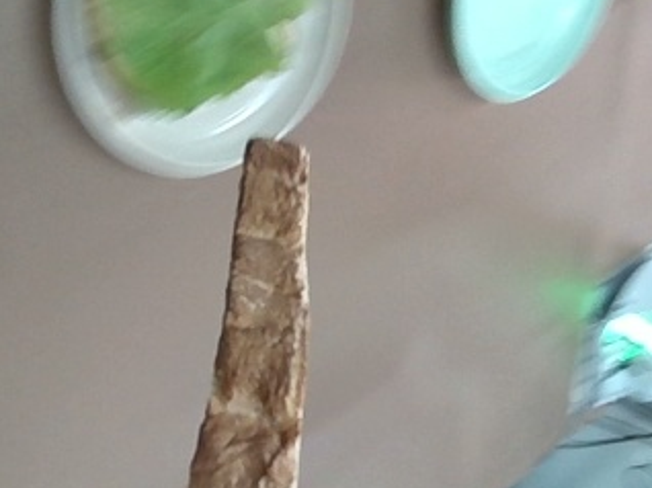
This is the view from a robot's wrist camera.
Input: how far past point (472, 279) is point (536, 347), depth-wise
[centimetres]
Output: Approx. 15.2 cm.
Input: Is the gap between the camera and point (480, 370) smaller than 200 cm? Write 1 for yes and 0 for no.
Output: 1
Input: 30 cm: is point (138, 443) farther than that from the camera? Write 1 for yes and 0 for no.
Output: 1
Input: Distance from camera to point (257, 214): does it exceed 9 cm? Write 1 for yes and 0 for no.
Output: 1
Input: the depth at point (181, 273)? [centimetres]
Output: Approx. 57.6 cm.
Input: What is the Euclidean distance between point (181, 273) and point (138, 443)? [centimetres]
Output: Approx. 14.5 cm.
